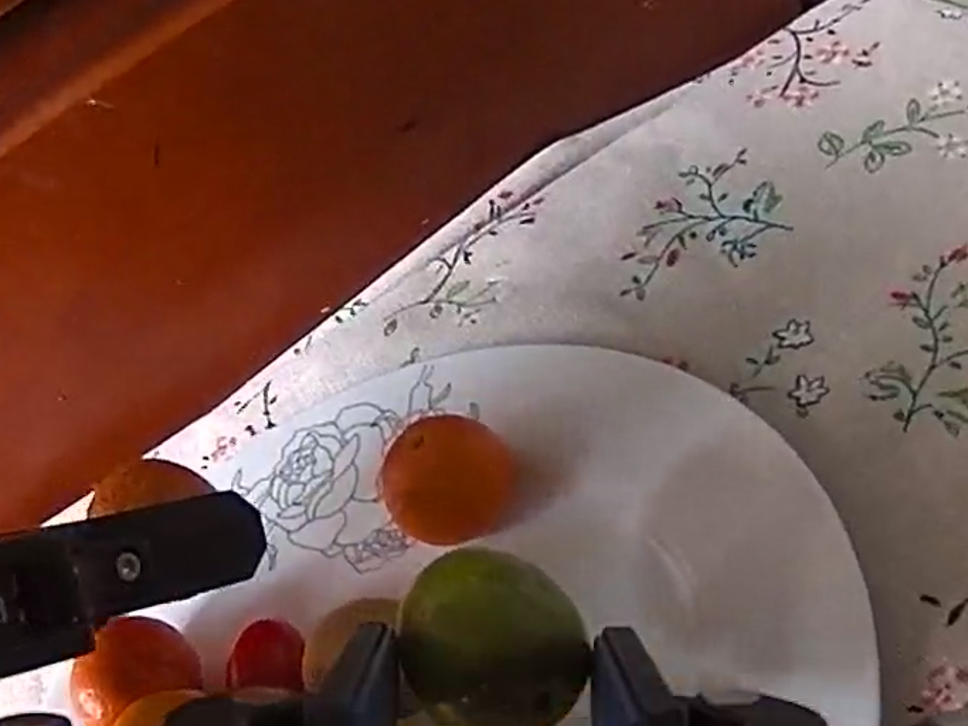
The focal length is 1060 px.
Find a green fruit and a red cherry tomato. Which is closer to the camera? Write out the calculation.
Green fruit: at (491, 635), depth ≈ 13.5 cm
Red cherry tomato: at (271, 654), depth ≈ 22.3 cm
Depths: 13.5 < 22.3
Closer to the camera: green fruit
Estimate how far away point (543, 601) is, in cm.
13.8
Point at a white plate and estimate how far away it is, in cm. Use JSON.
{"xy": [663, 508], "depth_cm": 21.6}
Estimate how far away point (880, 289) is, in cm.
23.3
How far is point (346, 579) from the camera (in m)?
0.25
